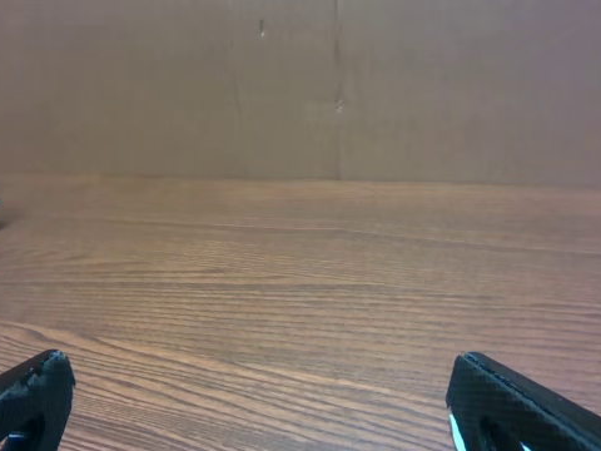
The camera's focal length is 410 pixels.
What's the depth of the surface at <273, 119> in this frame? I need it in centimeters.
60.8 centimeters

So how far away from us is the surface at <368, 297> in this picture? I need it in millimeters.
393 millimeters

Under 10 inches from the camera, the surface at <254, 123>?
no

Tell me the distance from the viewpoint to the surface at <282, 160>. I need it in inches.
25.2 inches

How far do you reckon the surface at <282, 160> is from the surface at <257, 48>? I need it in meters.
0.169 meters

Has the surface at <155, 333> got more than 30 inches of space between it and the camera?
no

